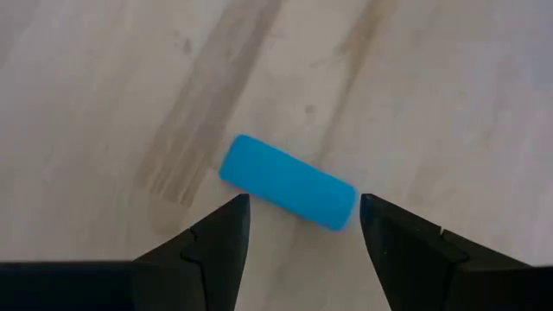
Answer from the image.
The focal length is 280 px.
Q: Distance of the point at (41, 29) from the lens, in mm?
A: I'd say 122 millimetres.
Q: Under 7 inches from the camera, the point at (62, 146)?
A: yep
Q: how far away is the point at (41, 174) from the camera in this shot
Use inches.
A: 4.7 inches.
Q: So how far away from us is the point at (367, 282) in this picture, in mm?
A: It's roughly 135 millimetres from the lens.
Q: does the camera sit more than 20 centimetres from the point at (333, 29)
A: nope
